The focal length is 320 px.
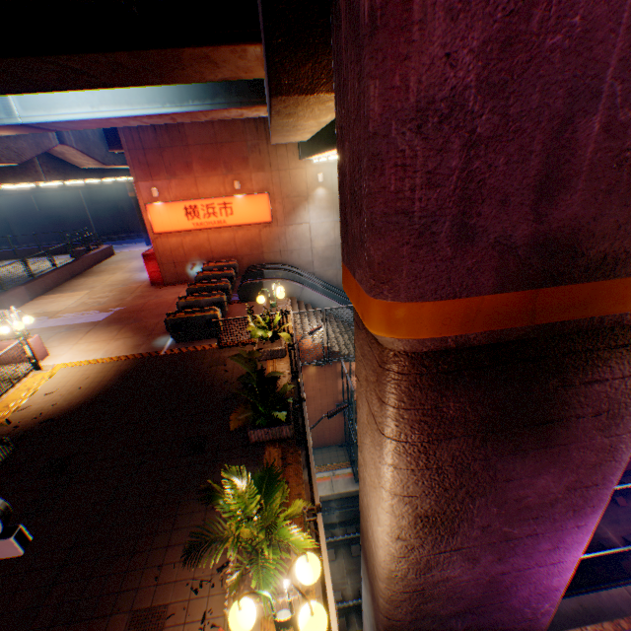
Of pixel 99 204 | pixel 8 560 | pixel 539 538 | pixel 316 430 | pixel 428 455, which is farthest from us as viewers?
pixel 99 204

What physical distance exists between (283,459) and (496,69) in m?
7.25

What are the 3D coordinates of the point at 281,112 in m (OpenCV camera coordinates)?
(-0.62, -3.68, 5.73)

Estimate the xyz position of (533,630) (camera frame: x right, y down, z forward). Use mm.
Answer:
(3680, 5308, 5316)

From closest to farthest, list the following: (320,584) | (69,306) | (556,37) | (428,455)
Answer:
(556,37) → (428,455) → (320,584) → (69,306)

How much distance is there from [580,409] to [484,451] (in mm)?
1020

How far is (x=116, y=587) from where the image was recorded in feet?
16.8

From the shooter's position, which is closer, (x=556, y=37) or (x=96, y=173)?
(x=556, y=37)

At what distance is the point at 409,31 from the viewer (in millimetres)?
1720

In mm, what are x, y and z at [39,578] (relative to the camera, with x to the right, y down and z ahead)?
(-4650, 4434, 5324)

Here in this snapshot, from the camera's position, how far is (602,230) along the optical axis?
90.1 inches

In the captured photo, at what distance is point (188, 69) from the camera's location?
225 inches

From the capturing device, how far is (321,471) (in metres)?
13.9

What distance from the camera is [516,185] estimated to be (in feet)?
6.81

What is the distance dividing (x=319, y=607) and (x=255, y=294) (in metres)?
13.5

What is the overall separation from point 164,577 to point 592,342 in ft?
22.4

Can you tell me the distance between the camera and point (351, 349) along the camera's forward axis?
13758mm

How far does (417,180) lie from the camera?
2.03m

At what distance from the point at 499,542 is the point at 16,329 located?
50.2 feet

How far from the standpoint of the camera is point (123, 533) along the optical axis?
232 inches

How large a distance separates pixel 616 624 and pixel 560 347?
12.0 metres

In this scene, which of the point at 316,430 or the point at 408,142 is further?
the point at 316,430

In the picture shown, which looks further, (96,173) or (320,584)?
(96,173)
